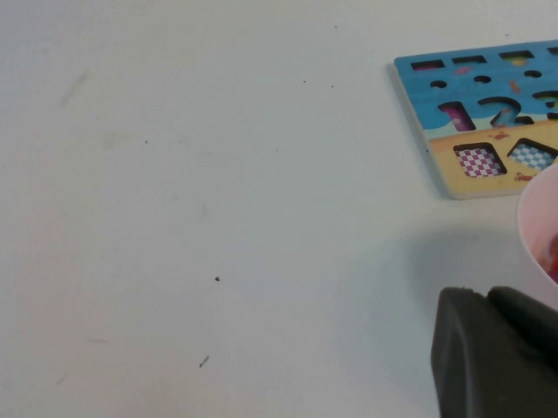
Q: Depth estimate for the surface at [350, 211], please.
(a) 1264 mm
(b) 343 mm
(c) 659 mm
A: b
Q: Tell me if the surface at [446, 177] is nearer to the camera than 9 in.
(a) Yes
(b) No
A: b
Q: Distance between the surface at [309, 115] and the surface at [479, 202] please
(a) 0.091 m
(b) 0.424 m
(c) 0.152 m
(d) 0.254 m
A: c
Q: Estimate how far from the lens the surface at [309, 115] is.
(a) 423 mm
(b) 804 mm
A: a
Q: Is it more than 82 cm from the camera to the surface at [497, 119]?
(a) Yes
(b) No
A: b
